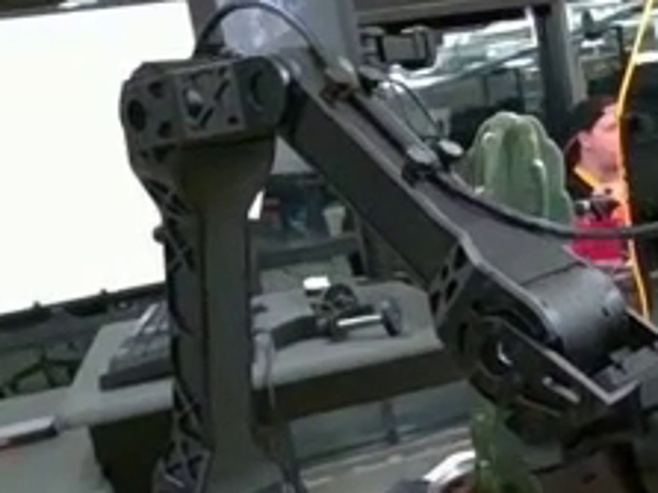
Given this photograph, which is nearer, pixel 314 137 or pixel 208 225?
pixel 314 137

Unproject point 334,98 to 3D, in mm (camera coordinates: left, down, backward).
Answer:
(-5, -70, -483)

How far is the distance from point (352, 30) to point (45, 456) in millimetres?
598

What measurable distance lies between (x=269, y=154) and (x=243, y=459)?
0.197 metres

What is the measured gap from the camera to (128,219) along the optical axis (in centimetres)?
336.5

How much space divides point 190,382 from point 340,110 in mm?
217

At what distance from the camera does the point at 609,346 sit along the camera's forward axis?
1.330ft

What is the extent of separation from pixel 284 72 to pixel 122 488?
632mm

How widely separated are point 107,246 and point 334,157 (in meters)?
2.969

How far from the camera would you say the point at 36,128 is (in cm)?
332.6

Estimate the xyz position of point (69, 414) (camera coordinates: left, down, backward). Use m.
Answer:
(0.262, 0.176, -1.046)

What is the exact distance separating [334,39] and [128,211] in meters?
2.412

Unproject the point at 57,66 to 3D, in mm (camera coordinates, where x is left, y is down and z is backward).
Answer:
(828, -555, -3327)

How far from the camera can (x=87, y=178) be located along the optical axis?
3342mm

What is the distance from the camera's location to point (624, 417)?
376mm

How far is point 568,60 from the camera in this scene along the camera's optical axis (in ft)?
11.585

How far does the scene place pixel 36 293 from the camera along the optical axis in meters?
3.349

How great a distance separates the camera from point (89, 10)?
334.5 centimetres

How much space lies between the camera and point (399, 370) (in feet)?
3.394
